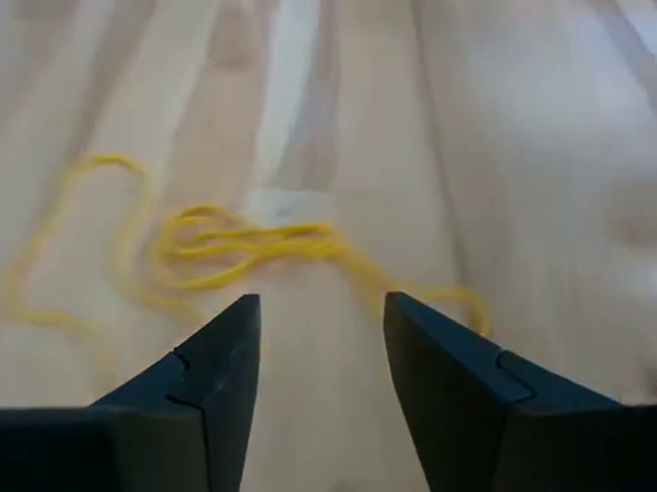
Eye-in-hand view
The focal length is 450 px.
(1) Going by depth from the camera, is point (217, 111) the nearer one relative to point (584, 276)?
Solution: No
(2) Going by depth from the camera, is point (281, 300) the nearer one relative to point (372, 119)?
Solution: Yes
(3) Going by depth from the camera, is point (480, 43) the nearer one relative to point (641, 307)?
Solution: No
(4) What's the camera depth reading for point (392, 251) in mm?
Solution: 207 millimetres
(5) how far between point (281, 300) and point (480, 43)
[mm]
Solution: 242 millimetres
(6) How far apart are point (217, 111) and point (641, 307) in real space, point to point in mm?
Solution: 227 millimetres
